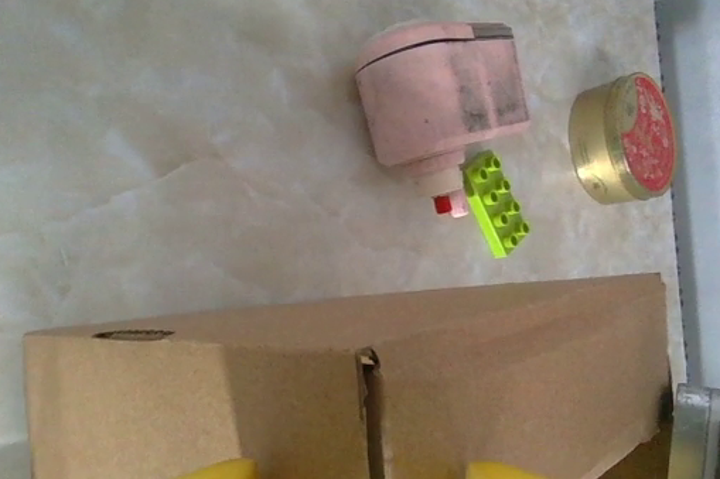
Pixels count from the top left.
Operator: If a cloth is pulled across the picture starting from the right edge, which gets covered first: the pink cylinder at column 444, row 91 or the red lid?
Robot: The red lid.
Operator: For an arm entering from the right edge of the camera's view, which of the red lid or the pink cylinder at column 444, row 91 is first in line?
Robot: The red lid.
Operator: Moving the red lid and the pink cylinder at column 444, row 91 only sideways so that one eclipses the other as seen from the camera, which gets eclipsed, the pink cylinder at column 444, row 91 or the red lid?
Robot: The red lid.
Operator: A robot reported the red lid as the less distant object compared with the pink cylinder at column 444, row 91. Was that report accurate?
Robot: No.
